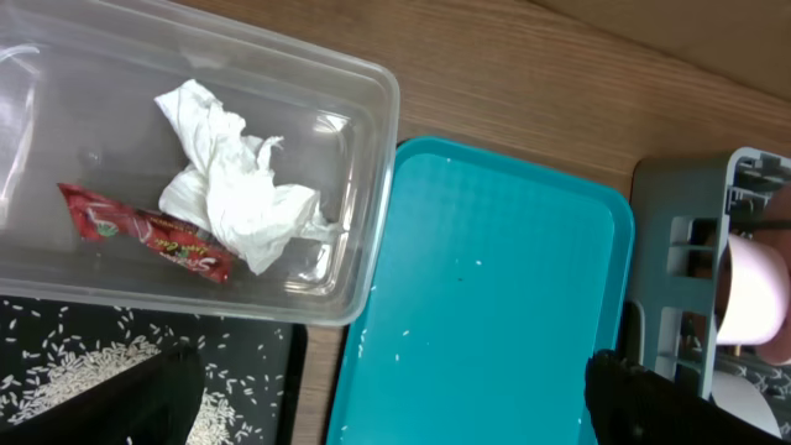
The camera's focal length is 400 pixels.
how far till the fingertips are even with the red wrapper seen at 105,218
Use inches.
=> Around 7.9 in
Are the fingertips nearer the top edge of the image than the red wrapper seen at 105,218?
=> No
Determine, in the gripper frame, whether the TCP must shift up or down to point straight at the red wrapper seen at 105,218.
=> Down
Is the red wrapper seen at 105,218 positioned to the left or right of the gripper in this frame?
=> Left
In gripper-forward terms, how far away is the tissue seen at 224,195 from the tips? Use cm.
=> Around 20.9 cm
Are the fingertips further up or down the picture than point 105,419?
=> Up
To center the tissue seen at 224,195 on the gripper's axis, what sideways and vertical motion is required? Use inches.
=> Left 5.1 in, down 1.6 in
